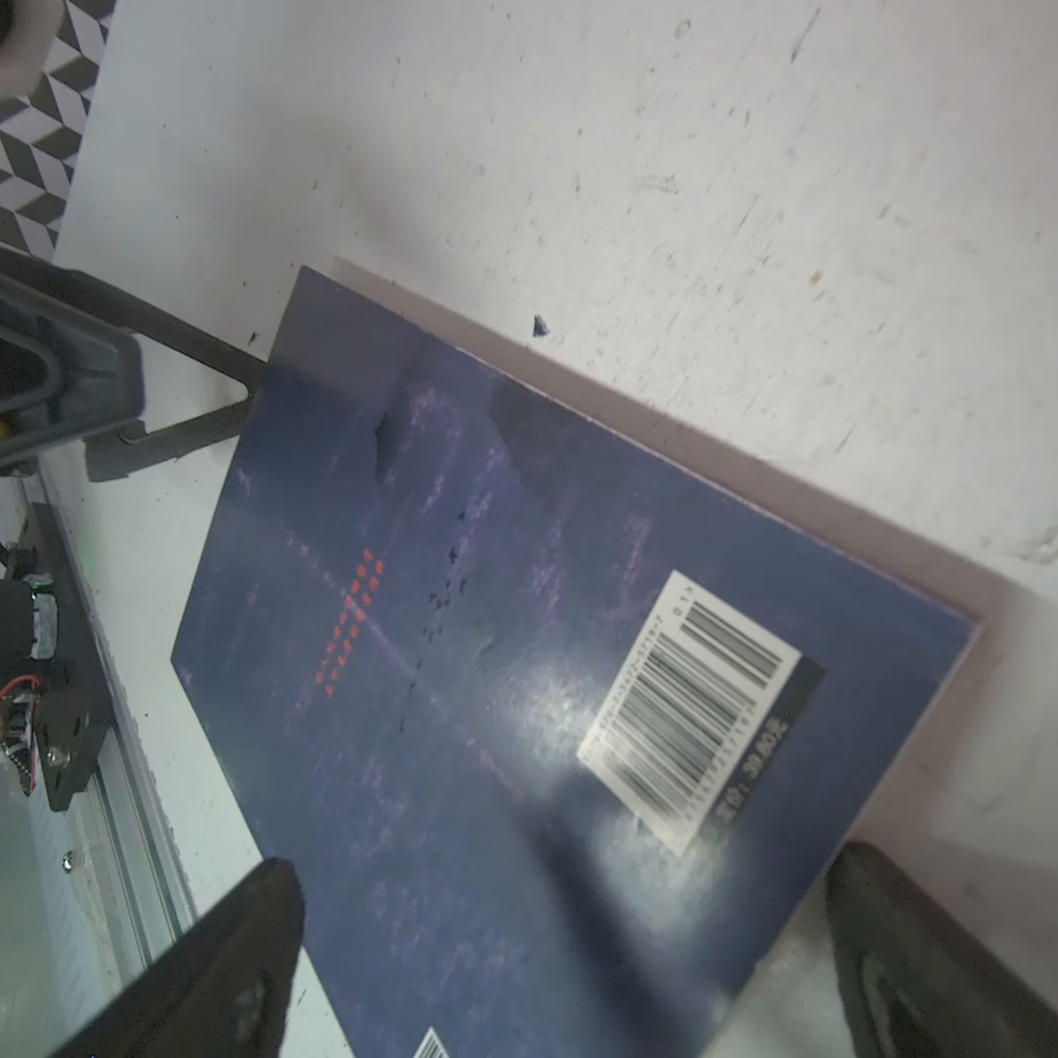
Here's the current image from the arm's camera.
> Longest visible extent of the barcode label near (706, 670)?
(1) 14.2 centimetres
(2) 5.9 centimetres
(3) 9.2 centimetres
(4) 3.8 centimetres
4
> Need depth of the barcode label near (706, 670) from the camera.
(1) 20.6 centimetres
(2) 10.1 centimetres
2
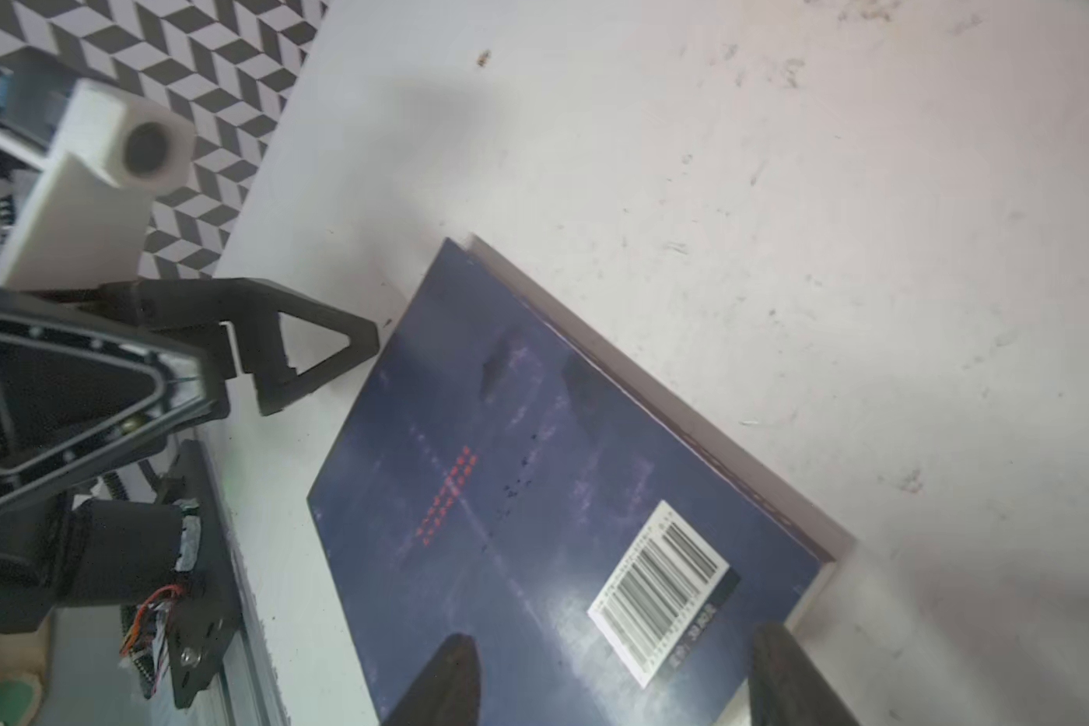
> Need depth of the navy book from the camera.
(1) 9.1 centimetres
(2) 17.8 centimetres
2
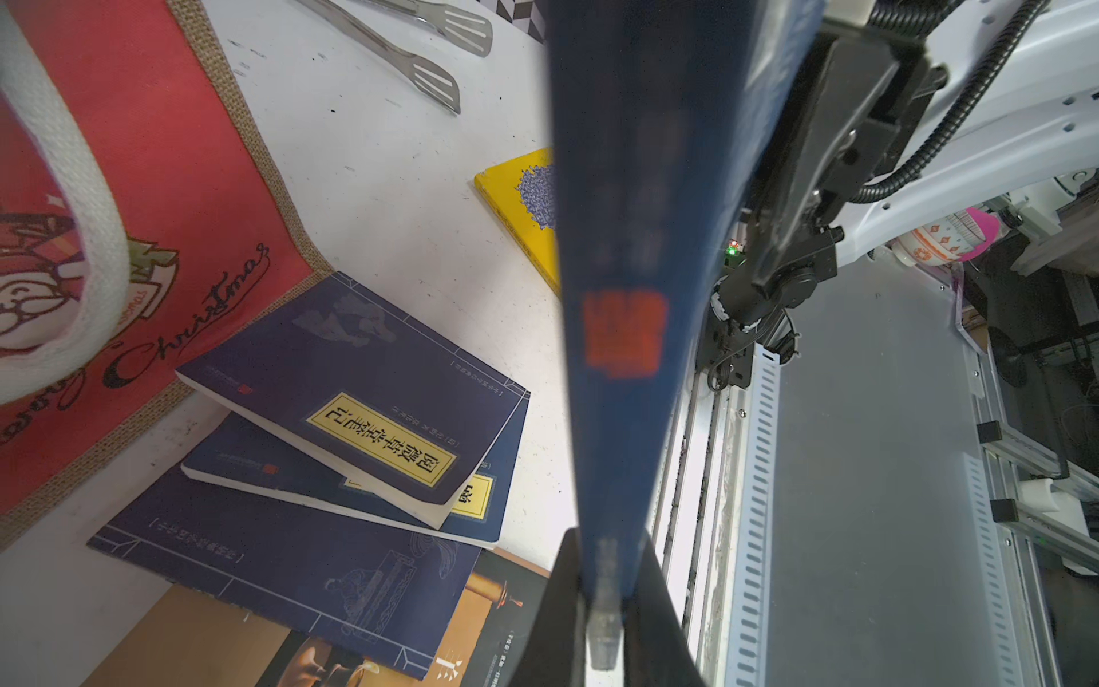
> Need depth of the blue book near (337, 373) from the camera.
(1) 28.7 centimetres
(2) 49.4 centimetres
1
